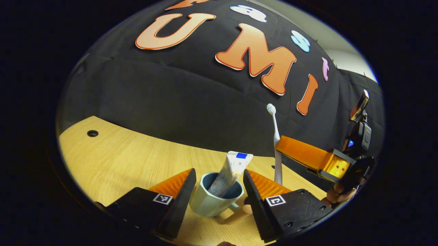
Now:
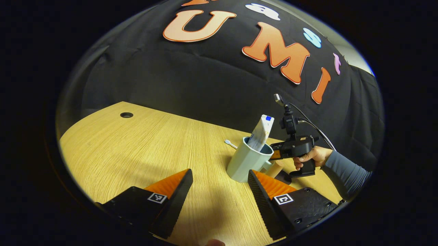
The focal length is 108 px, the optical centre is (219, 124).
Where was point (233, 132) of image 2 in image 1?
[207, 154]
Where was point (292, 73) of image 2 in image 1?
[274, 83]
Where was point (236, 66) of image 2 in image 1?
[207, 77]
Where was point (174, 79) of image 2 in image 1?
[139, 93]
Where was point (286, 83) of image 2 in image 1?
[268, 95]
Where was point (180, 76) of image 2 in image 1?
[145, 89]
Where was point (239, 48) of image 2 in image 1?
[212, 55]
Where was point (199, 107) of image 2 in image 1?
[165, 125]
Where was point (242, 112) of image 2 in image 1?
[215, 131]
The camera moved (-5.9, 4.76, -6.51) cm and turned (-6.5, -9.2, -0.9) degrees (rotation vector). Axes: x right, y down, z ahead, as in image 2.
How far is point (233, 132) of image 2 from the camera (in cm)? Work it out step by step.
Match in image 1: (207, 154)
Lens distortion: too large to triangulate
Estimated depth: about 54.4 cm
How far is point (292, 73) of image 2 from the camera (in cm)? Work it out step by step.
Match in image 1: (274, 83)
Lens distortion: too large to triangulate
Estimated depth: about 42.0 cm
